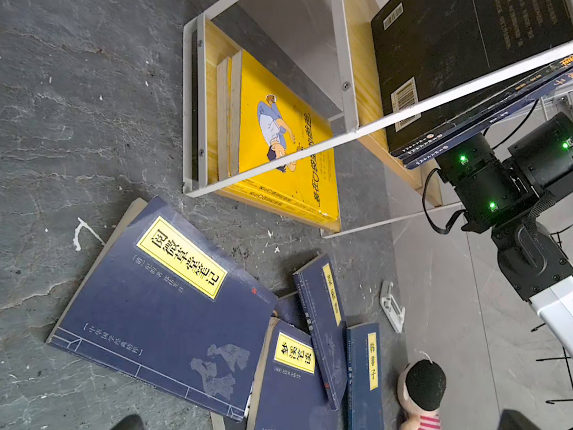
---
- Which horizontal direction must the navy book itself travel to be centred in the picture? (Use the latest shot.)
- Right
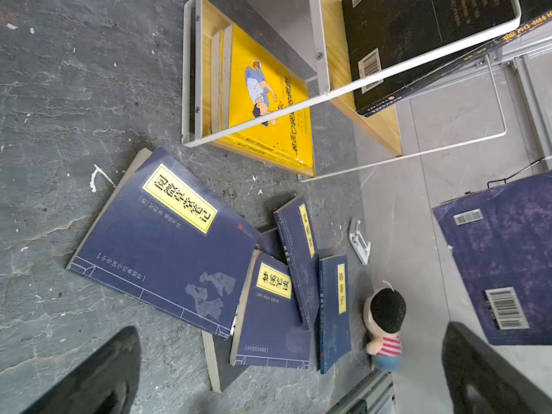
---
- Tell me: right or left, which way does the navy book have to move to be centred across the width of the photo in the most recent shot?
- Right
